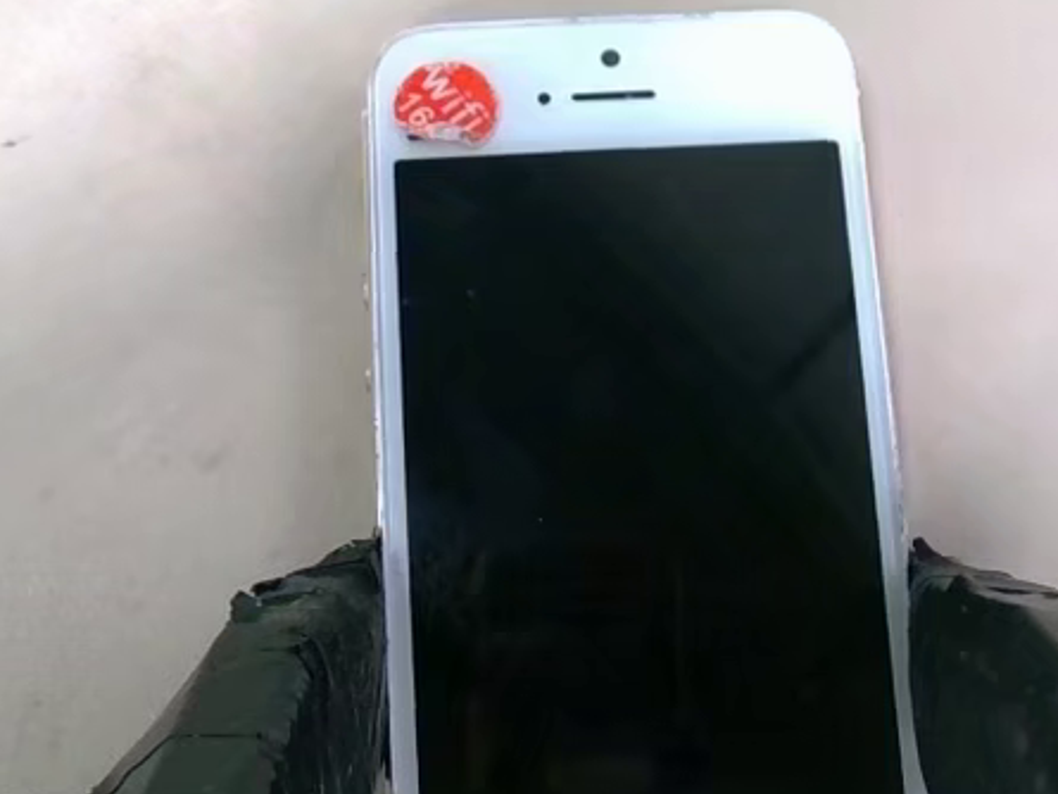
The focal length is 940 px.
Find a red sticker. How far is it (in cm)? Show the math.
Position in the image: (448, 101)
Edge pixels: (397, 94), (499, 108)
Span in the image = sqrt((499 - 397)^2 + (108 - 94)^2) = 103 px
Physical span ≈ 1.2 cm
Depth = focal length * physical span / span in the image = 940 * 1.2 / 103 = 11.0 cm
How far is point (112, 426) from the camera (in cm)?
10.6
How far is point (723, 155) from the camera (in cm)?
10.5
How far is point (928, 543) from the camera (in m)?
0.105
